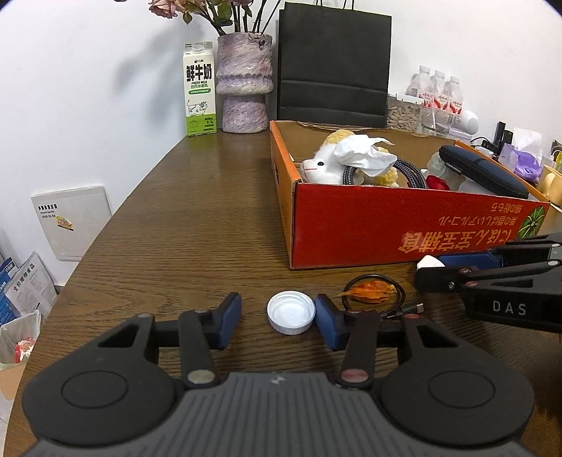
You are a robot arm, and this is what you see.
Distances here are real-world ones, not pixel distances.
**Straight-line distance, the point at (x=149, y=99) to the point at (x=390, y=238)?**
approx. 28.2 in

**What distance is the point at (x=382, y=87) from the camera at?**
approx. 20.1 in

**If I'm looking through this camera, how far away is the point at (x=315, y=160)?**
approx. 10.5 in

